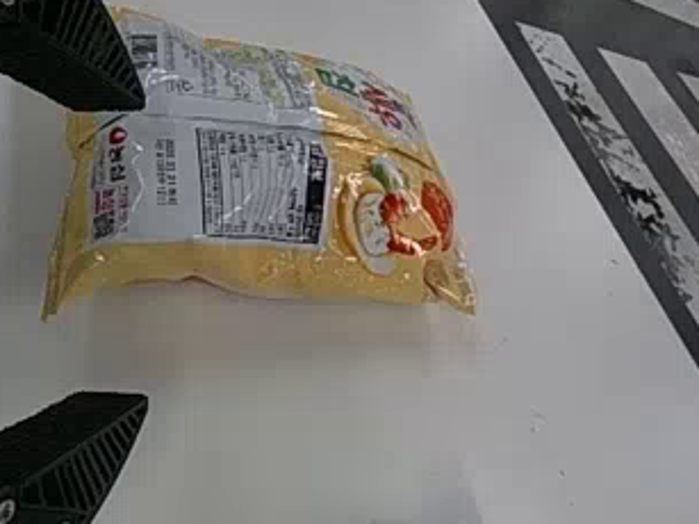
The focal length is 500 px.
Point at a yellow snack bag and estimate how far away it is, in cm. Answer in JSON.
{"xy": [262, 187], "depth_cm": 23.0}
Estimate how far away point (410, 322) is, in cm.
31.6
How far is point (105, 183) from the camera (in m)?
0.208
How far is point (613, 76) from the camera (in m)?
2.877
